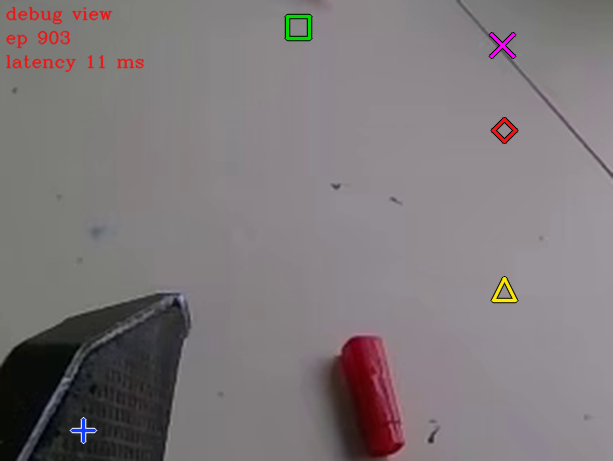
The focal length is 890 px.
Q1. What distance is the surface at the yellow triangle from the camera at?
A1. 11.5 inches.

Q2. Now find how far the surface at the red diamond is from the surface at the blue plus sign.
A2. 11.9 inches.

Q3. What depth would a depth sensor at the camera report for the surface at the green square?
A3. 13.7 inches.

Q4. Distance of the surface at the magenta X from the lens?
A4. 15.5 inches.

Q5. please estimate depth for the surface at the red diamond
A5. 14.0 inches.

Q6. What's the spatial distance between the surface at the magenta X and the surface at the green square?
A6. 4.0 inches.

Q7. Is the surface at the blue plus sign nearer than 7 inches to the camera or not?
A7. Yes.

